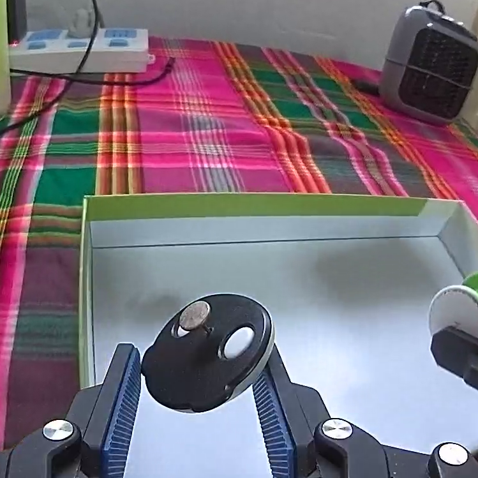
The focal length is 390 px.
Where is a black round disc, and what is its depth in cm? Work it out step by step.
Pixel: (206, 361)
Opposite edges: (159, 403), (259, 304)
Apparent span = √((259 − 159)² + (403 − 304)²) = 141 px
True span ≈ 3.9 cm
Distance = focal length × true span ÷ apparent span = 390 × 3.9 ÷ 141 = 10.8 cm
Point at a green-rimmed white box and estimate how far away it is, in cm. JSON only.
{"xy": [260, 205], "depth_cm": 19.8}
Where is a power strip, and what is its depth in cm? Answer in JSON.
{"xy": [81, 45], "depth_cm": 33.3}
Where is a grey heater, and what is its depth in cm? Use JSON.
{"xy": [429, 67], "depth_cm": 34.2}
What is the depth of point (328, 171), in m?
0.282
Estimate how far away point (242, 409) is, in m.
0.154
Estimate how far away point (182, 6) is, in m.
0.478
